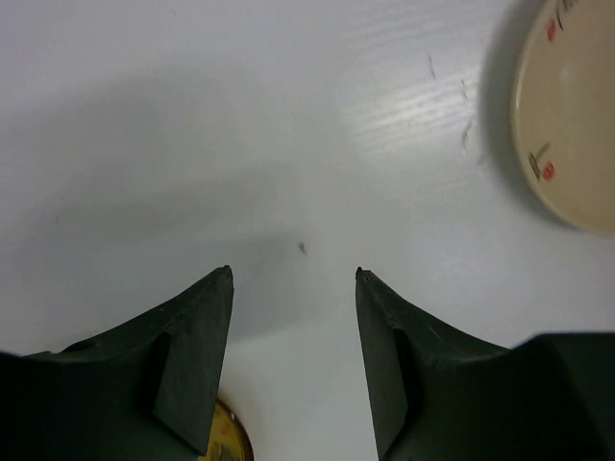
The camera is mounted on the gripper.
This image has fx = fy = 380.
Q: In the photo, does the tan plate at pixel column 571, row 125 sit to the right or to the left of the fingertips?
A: Right
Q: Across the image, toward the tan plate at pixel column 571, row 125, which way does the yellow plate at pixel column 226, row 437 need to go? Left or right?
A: Right
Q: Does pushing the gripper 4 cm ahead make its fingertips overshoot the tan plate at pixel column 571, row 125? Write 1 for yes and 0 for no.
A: 0
